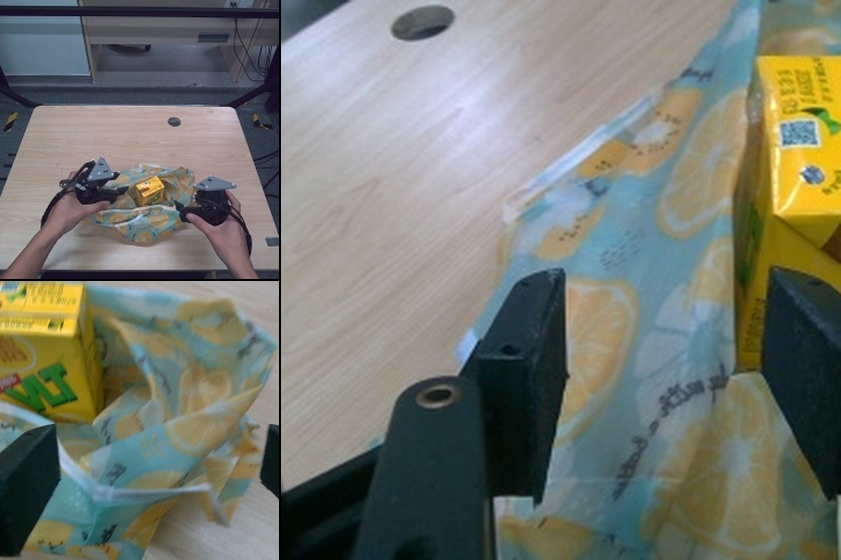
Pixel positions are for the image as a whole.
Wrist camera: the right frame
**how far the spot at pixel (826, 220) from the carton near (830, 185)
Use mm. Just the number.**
9

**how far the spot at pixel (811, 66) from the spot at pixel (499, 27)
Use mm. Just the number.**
298

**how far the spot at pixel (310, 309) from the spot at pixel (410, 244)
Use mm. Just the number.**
57

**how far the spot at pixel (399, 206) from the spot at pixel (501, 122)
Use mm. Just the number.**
82

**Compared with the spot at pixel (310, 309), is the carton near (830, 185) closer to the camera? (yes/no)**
Yes

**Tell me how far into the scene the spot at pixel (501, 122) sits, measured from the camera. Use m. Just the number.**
0.319

